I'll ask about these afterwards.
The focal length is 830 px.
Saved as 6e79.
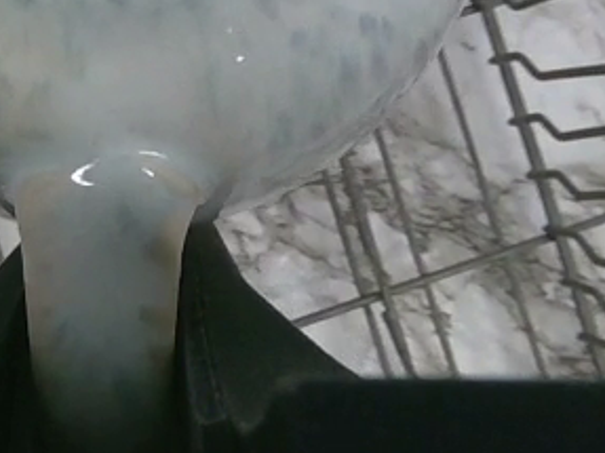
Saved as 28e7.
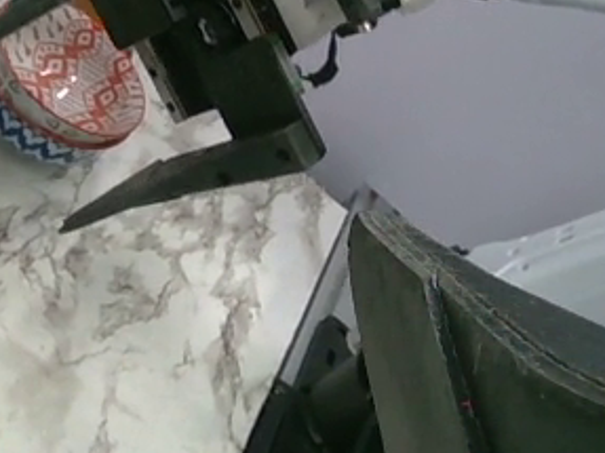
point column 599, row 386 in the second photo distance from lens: 0.078 m
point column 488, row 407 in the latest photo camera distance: 0.095 m
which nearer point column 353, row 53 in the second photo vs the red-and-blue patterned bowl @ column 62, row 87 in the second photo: the red-and-blue patterned bowl @ column 62, row 87 in the second photo
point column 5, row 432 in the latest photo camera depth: 0.420 m
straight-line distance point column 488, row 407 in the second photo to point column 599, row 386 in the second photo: 0.019 m
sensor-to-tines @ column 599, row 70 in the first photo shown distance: 0.416 m
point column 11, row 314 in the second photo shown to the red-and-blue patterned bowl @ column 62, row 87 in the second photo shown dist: 0.181 m
